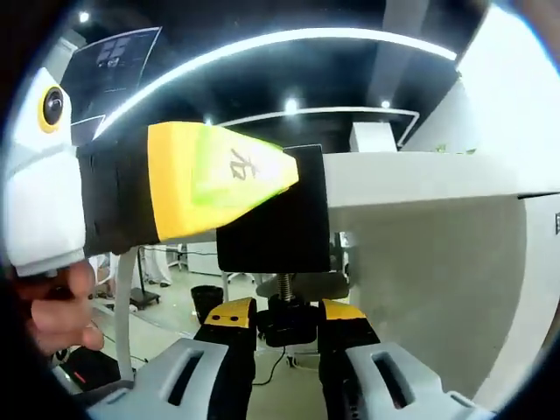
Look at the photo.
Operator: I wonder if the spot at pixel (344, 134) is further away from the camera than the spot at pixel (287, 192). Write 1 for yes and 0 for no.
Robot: 1
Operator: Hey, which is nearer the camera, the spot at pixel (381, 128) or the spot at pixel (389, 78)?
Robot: The spot at pixel (389, 78).
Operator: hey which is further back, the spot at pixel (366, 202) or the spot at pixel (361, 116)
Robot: The spot at pixel (361, 116).
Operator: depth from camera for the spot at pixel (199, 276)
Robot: Approx. 8.5 ft.
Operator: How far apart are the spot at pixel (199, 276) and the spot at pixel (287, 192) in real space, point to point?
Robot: Approx. 10.1 ft.
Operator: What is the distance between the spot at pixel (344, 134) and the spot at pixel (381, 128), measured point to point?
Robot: Approx. 2.9 ft.
